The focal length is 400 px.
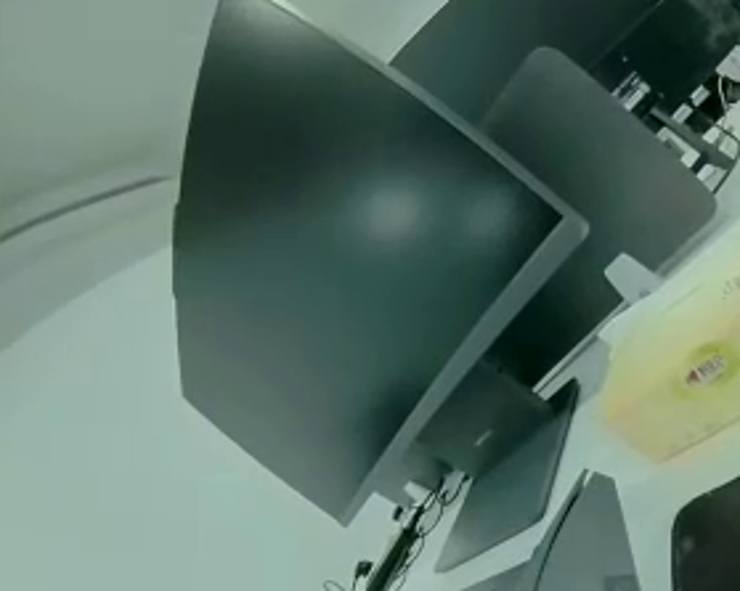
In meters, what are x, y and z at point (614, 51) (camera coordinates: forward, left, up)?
(0.496, -0.300, 0.377)

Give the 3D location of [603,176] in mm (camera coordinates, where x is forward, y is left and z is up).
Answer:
(352, -210, 129)

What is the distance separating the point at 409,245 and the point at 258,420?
0.35m

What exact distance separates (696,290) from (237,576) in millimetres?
1651

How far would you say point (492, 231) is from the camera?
0.796 ft

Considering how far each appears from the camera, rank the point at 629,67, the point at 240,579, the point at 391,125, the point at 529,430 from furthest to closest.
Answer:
the point at 240,579 > the point at 629,67 > the point at 529,430 > the point at 391,125

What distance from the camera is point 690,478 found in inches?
5.17

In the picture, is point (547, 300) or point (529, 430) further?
point (547, 300)

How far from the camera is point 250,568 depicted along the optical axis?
131.7cm

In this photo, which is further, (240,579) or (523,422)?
(240,579)

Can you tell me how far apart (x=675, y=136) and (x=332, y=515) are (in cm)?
74.3

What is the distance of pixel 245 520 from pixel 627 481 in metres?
1.55

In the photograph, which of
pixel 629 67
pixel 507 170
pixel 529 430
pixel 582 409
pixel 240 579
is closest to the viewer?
pixel 507 170

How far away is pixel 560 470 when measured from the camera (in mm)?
277

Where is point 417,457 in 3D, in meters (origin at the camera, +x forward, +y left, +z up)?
(0.693, -0.072, -0.285)

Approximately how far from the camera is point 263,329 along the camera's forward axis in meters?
0.42

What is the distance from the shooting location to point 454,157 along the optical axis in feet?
0.79

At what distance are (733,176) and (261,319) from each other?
0.56 m

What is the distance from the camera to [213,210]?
39.0 centimetres

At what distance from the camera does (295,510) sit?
1.43m

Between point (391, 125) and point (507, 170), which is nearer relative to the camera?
point (507, 170)

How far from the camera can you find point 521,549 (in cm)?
24.5

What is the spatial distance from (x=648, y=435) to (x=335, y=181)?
0.26 metres
